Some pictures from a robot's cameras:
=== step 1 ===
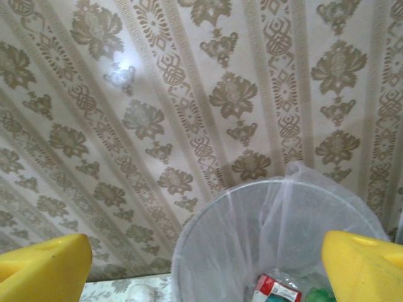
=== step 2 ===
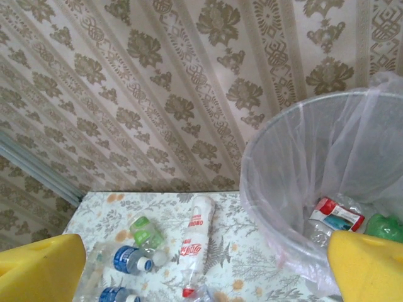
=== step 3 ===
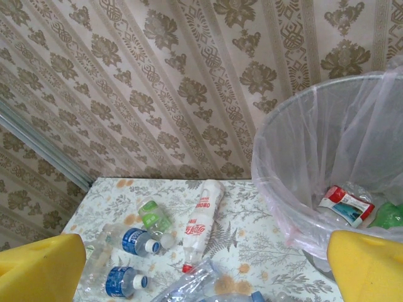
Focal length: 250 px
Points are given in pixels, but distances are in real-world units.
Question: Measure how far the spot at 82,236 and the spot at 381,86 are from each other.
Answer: 0.865 metres.

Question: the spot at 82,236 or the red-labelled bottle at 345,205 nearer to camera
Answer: The red-labelled bottle at 345,205.

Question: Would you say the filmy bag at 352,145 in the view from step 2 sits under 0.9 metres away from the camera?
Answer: Yes.

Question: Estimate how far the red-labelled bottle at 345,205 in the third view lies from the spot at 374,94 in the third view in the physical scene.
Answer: 0.229 metres.

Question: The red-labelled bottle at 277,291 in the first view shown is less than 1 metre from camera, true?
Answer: Yes.

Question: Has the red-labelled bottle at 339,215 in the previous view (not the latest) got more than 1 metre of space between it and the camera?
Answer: No.

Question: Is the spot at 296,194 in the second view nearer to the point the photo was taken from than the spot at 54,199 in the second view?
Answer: Yes.

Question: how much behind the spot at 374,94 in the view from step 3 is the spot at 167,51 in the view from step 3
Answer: 0.089 metres.

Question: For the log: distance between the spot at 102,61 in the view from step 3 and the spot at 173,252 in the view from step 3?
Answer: 0.479 metres.

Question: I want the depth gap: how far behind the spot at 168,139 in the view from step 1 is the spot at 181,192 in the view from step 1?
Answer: 0.075 metres.

